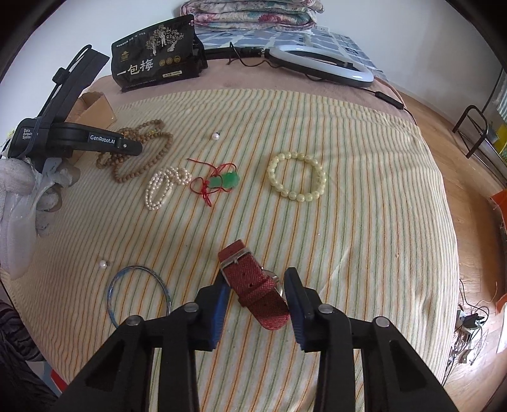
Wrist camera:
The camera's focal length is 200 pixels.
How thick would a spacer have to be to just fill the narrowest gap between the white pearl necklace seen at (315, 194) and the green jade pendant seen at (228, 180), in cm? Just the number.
2.8
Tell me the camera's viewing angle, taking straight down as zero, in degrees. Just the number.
28
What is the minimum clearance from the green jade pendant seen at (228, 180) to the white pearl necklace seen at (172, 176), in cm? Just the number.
2.1
